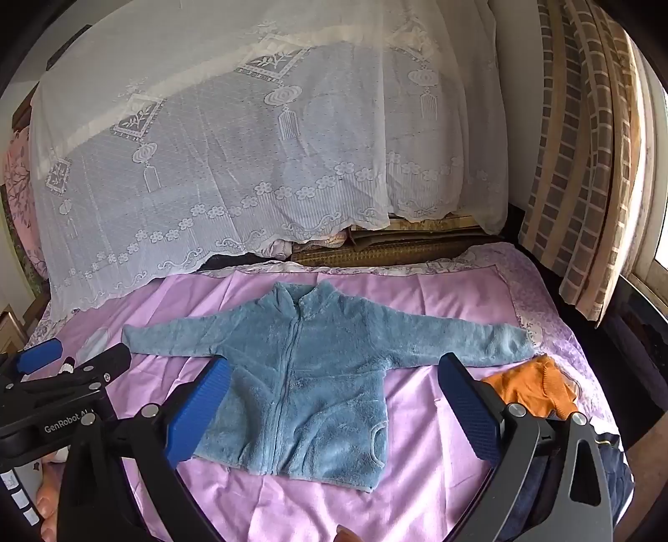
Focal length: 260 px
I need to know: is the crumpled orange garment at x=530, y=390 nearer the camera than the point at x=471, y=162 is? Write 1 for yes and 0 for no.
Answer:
1
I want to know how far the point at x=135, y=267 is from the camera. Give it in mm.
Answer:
roughly 683 mm
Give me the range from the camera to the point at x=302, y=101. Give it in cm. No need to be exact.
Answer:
roughly 54 cm
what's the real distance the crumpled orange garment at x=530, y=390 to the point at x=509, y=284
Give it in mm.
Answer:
roughly 303 mm
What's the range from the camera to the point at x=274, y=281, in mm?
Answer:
roughly 666 mm
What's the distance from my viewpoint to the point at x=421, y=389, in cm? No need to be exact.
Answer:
roughly 40 cm
